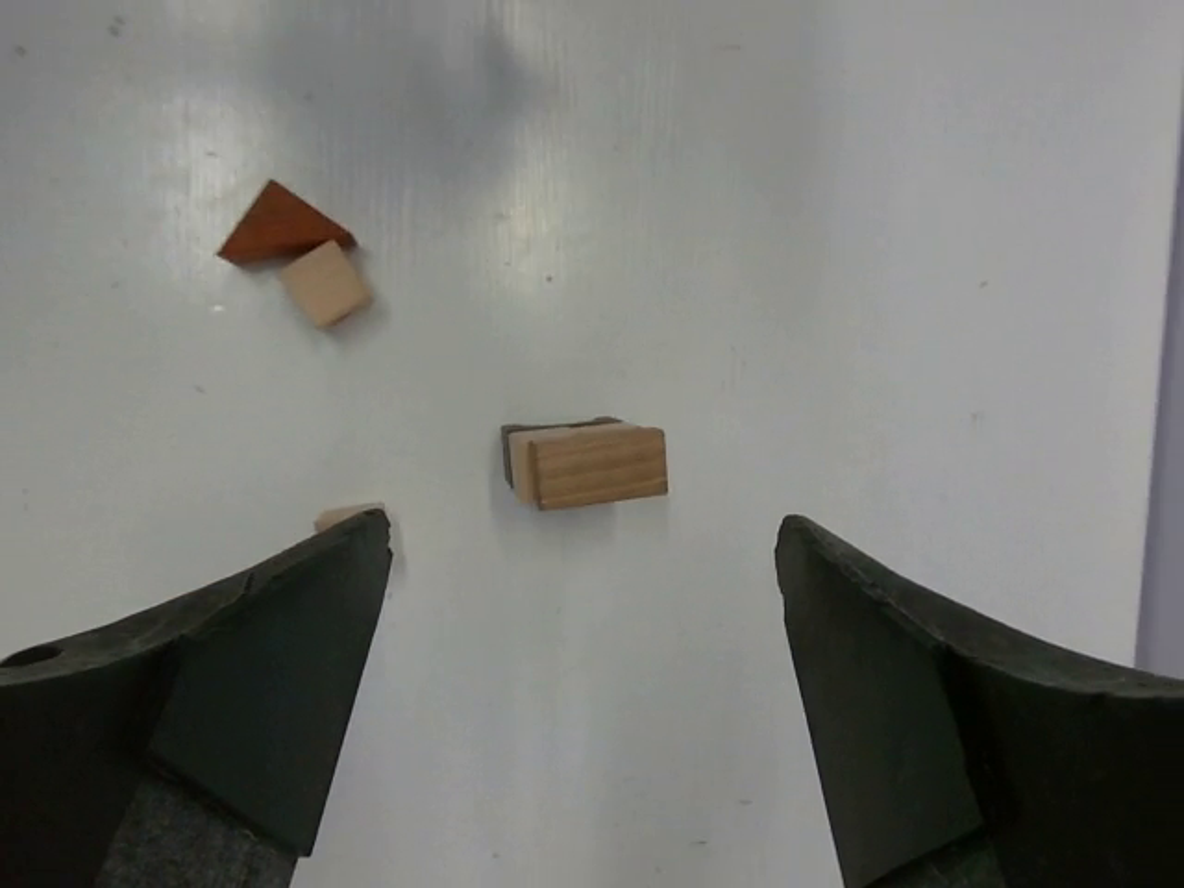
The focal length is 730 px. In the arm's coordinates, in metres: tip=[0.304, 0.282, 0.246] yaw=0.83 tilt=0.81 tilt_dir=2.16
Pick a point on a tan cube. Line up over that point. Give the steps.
Tan cube: at (328, 283)
Spot straight below the gripper: (488, 432)
Error right in the picture ≈ -0.073 m
Error up in the picture ≈ 0.071 m
Picture right, in the arm's axes = (cos(yaw), sin(yaw)) = (cos(0.83), sin(0.83)) = (0.675, 0.738)
Picture up, in the arm's axes = (-sin(yaw), cos(yaw)) = (-0.738, 0.675)
Move = error right × picture right + error up × picture up = -0.073 × (0.675, 0.738) + 0.071 × (-0.738, 0.675) = (-0.102, -0.006) m
New position = tip + move = (0.304, 0.282) + (-0.102, -0.006) = (0.202, 0.276) m
Length of the move = √((-0.102)² + (-0.006)²) = 0.102 m
Lined up before the move (within 0.02 m)? 0.102 ≥ 0.02, so no
